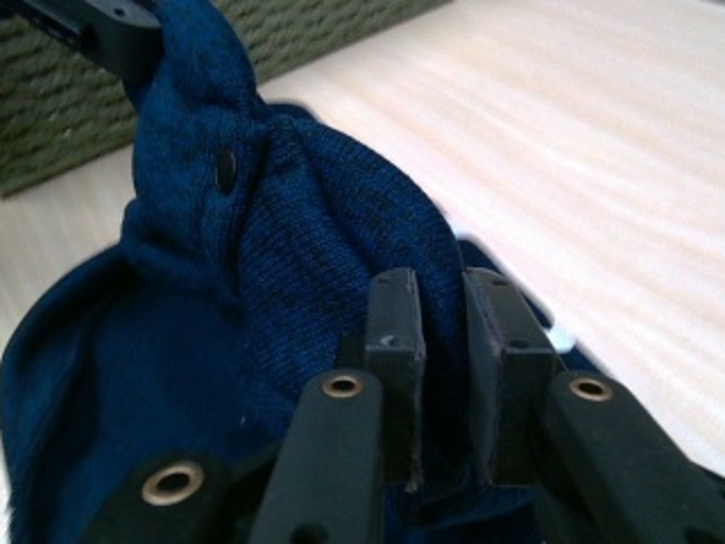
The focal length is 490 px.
Query: When you look at this picture and think about how far things are from the camera, which would you say is nearer, the surface at (279, 311) or the surface at (220, 366)?
Result: surface at (279, 311)
Query: Depth reading at the surface at (91, 409), in metres? Number only.
Result: 0.200
Query: camera to the surface at (16, 434) distance pls
In metres, please. Number only.
Result: 0.202
Query: How far into the scene is the surface at (433, 515), counting from the camera, in metres? Number only.
Result: 0.097
